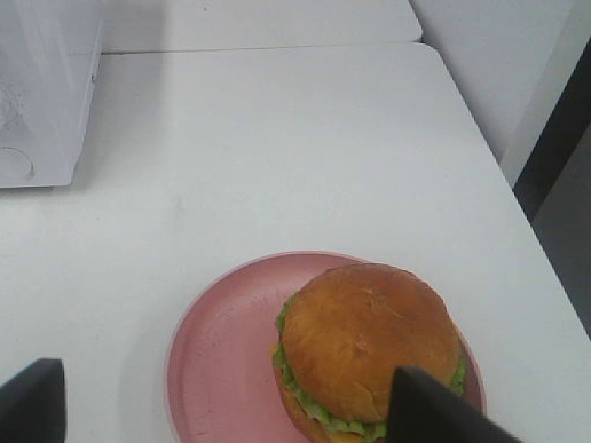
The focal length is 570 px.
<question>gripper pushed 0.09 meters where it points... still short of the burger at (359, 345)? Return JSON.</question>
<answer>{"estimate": true}</answer>
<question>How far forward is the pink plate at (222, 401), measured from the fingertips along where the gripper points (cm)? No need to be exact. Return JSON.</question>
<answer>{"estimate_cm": 23}</answer>
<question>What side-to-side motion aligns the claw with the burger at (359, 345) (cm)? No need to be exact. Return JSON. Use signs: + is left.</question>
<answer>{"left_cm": -7}</answer>
